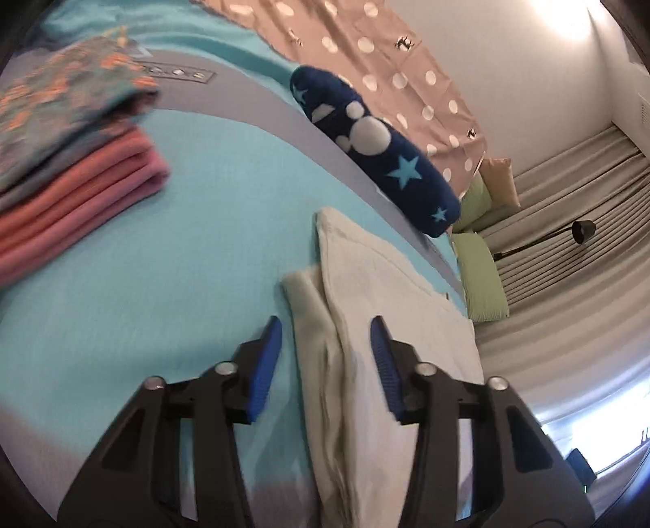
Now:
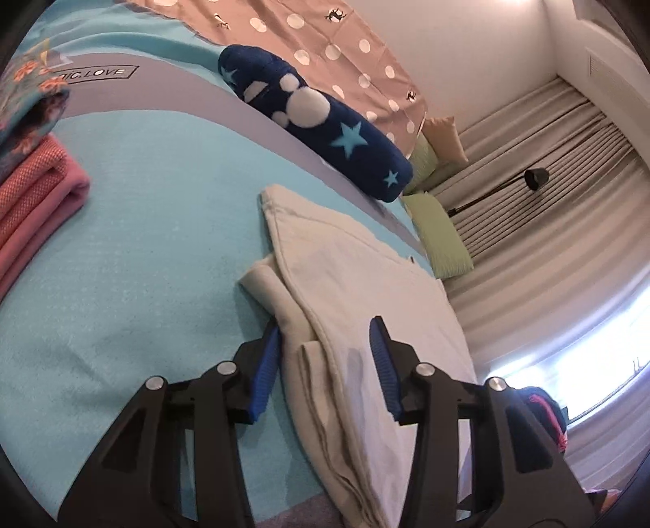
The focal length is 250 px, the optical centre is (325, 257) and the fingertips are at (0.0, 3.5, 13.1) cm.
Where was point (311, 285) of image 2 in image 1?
[347, 299]
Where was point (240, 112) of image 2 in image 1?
[307, 134]
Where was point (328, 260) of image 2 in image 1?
[366, 281]
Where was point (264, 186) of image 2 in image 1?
[321, 206]
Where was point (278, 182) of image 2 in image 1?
[335, 205]
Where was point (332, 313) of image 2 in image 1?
[359, 325]
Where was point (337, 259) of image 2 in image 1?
[374, 281]
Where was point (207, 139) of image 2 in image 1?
[276, 157]
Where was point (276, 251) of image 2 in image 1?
[323, 265]
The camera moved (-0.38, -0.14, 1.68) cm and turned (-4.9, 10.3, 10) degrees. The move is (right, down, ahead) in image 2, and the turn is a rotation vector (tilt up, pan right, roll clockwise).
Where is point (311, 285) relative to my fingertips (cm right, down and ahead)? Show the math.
In image 1: (347, 299)
Lens distortion: small
With the camera's turn undone = (347, 299) rotated by (4.9, -10.3, -10) degrees = (307, 277)
Disparity in y = 277 - 285 = -8 px, too small to triangulate
Estimated depth: about 13.9 cm
Right of the camera = (x - centre x) * depth / focal length = (311 - 325) * 13.9 / 250 = -0.8 cm
Down from the camera = (y - centre y) * depth / focal length = (285 - 257) * 13.9 / 250 = 1.6 cm
Offset = (right, down, depth) - fingertips = (-0.8, 1.6, 13.9) - (0.0, 3.5, 13.1) = (-0.8, -1.9, 0.8) cm
Between the fingers? maybe
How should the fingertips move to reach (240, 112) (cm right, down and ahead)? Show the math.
In image 1: (307, 134)
Lens distortion: too large to triangulate
Estimated depth: about 22.2 cm
Right of the camera: about -9.0 cm
Down from the camera: about -15.4 cm
Offset = (right, down, depth) - fingertips = (-9.0, -15.4, 22.2) - (0.0, 3.5, 13.1) = (-9.0, -18.9, 9.1) cm
Between the fingers? no
